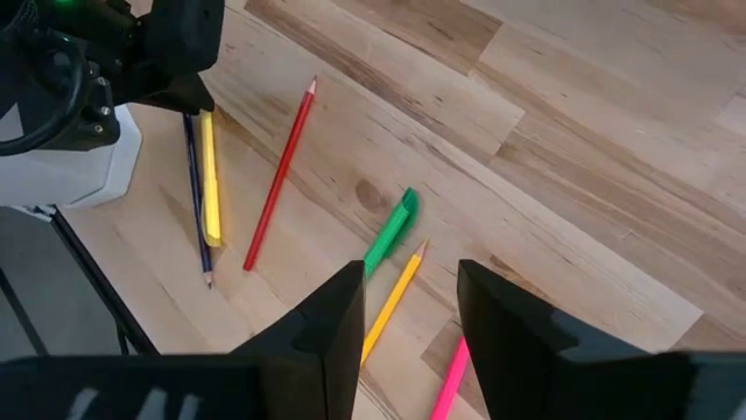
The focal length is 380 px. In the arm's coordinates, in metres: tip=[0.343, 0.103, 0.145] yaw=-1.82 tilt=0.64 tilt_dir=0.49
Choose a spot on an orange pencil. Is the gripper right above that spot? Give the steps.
Orange pencil: at (395, 296)
Spot straight below the gripper: (502, 262)
Offset right in the picture ~ -0.072 m
Offset up in the picture ~ -0.026 m
Picture right, in the arm's axes = (cos(yaw), sin(yaw)) = (cos(-1.82), sin(-1.82)) = (-0.247, -0.969)
Picture up, in the arm's axes = (-sin(yaw), cos(yaw)) = (0.969, -0.247)
Move = offset right * picture right + offset up * picture up = -0.072 * (-0.247, -0.969) + (-0.026) * (0.969, -0.247) = (-0.007, 0.076) m
Goal = tip + move = (0.343, 0.103) + (-0.007, 0.076) = (0.336, 0.179) m
Length of the move = sqrt((-0.007)**2 + 0.076**2) = 0.076 m
Lined up (within 0.02 m)? 0.076 >= 0.02, so no
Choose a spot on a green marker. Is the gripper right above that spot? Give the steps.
Green marker: at (392, 231)
Spot straight below the gripper: (502, 262)
Offset right in the picture ~ -0.072 m
Offset up in the picture ~ 0.020 m
Picture right, in the arm's axes = (cos(yaw), sin(yaw)) = (cos(-1.82), sin(-1.82)) = (-0.247, -0.969)
Picture up, in the arm's axes = (-sin(yaw), cos(yaw)) = (0.969, -0.247)
Move = offset right * picture right + offset up * picture up = -0.072 * (-0.247, -0.969) + 0.020 * (0.969, -0.247) = (0.037, 0.065) m
Goal = tip + move = (0.343, 0.103) + (0.037, 0.065) = (0.380, 0.168) m
Length of the move = sqrt(0.037**2 + 0.065**2) = 0.075 m
Lined up (within 0.02 m)? 0.075 >= 0.02, so no
